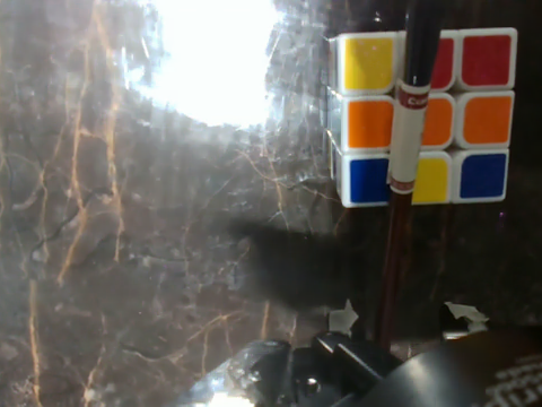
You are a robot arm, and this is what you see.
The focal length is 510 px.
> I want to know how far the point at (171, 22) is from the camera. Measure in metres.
0.205m, roughly.
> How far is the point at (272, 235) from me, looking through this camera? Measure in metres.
0.231m or so.
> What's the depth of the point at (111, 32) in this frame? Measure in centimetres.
The camera is 20.7cm from the point at (111, 32).
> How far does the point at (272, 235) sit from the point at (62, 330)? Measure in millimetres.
roughly 109mm
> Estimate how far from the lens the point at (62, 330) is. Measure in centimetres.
It's 24.8cm away.
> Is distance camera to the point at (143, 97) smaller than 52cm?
yep
